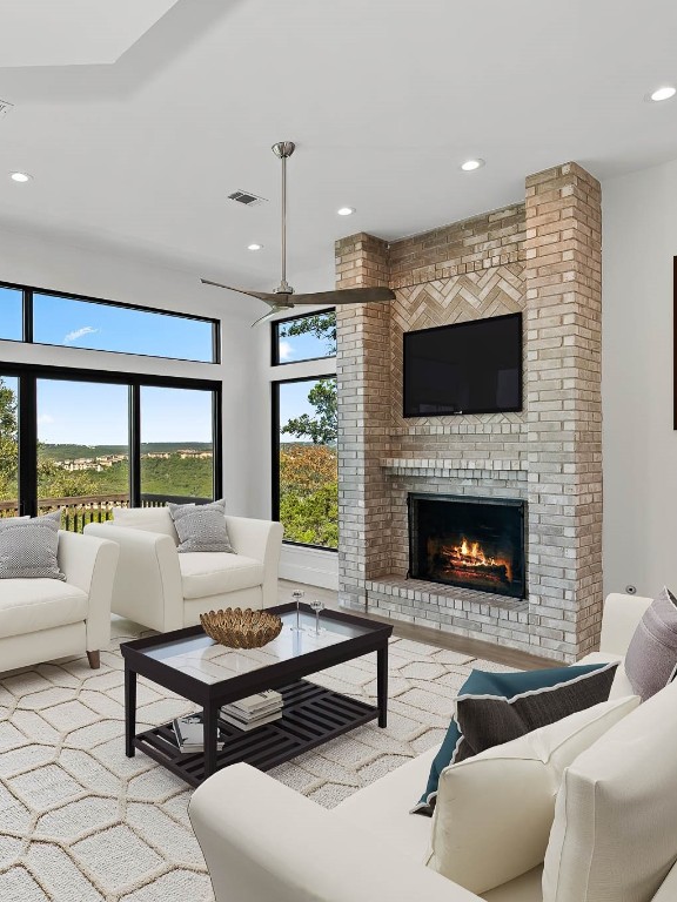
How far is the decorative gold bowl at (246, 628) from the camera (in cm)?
277.9
